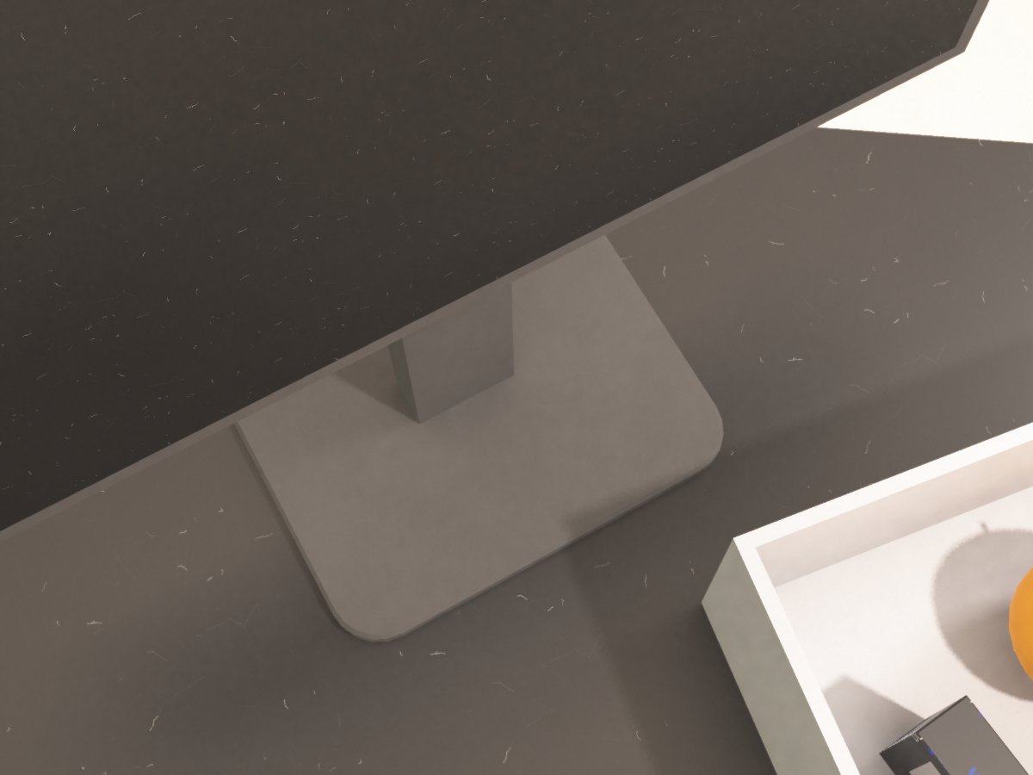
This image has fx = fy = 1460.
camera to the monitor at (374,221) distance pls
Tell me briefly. Looks like 515 mm.
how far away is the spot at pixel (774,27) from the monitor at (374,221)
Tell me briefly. approx 167 mm
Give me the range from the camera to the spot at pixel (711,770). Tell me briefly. Its depth is about 692 mm.
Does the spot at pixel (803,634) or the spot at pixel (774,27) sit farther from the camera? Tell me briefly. The farther one is the spot at pixel (803,634).
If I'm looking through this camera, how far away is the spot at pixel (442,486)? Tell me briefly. The camera is 733 mm from the spot at pixel (442,486).
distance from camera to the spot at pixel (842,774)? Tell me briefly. About 574 mm from the camera.
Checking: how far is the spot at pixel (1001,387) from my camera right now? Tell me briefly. Approximately 761 mm.
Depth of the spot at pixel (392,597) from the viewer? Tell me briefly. Somewhere near 713 mm.
